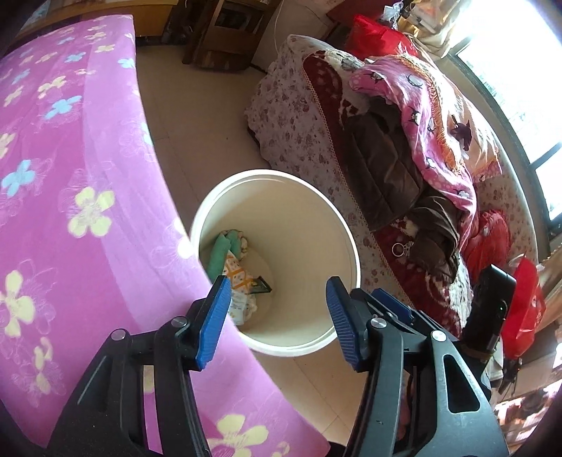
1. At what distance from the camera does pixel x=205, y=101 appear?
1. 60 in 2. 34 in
2
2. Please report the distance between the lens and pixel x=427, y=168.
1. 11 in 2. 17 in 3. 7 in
2
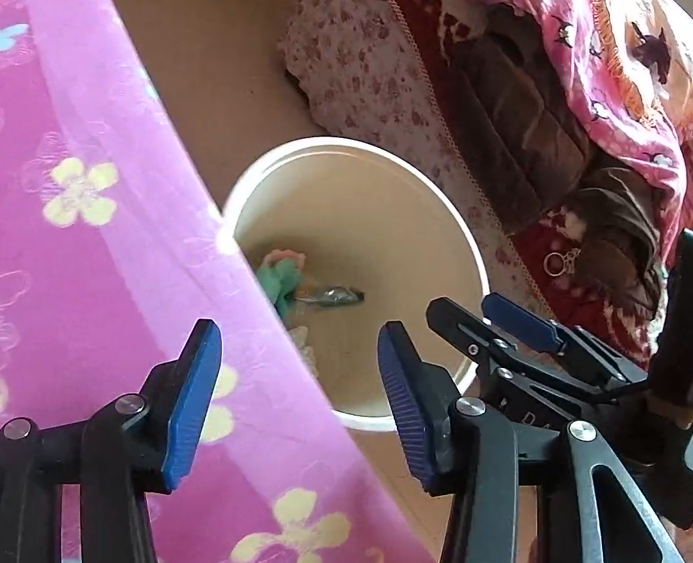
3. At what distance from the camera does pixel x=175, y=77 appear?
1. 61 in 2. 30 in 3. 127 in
2
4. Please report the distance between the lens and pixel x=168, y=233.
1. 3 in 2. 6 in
2
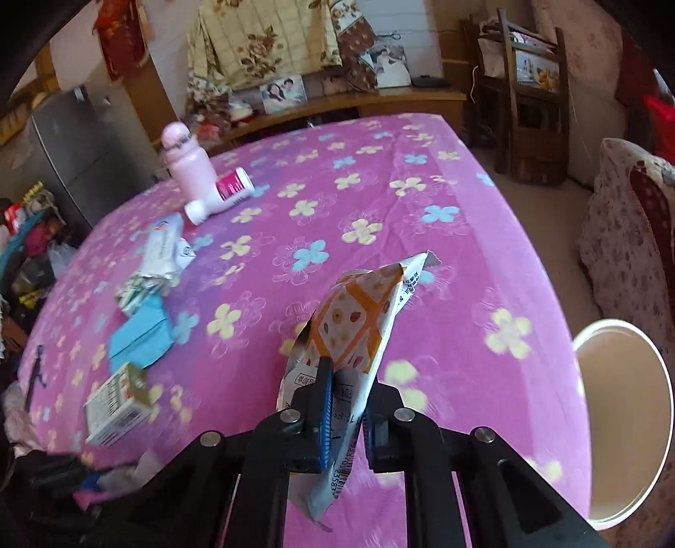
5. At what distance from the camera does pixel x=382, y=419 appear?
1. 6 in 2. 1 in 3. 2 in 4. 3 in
4
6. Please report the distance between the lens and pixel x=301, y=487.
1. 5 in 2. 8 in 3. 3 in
3
